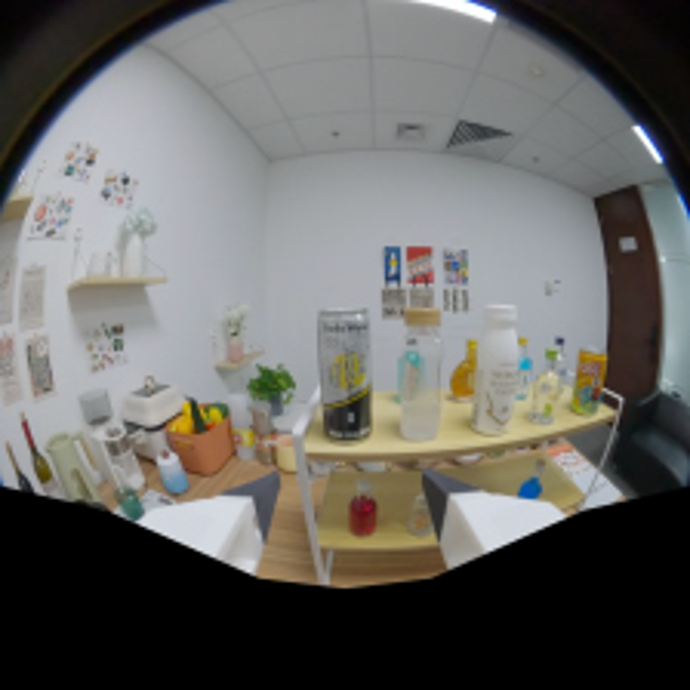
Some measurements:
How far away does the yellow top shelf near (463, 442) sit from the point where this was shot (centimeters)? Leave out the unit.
26.4
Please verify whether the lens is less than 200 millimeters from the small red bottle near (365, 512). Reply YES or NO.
NO
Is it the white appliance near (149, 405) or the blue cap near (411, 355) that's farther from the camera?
white appliance
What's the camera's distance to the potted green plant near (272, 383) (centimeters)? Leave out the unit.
145.5
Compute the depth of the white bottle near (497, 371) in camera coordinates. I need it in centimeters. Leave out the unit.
25.5
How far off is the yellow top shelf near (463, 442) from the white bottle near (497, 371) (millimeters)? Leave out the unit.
86
